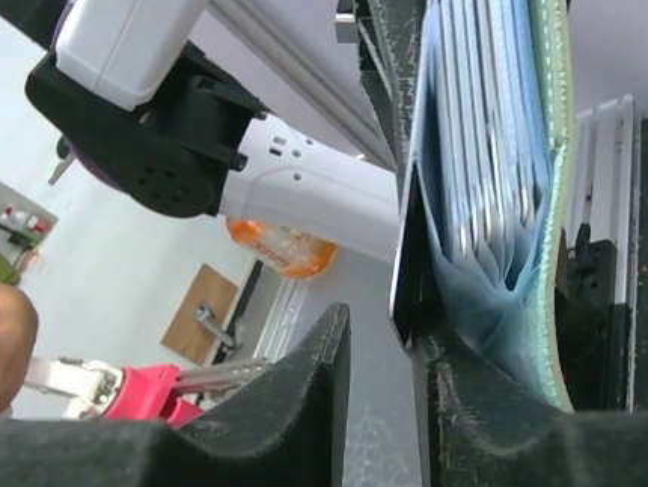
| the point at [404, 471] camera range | 57 cm |
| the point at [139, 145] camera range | 37 cm |
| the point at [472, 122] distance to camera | 10 cm |
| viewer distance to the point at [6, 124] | 260 cm |
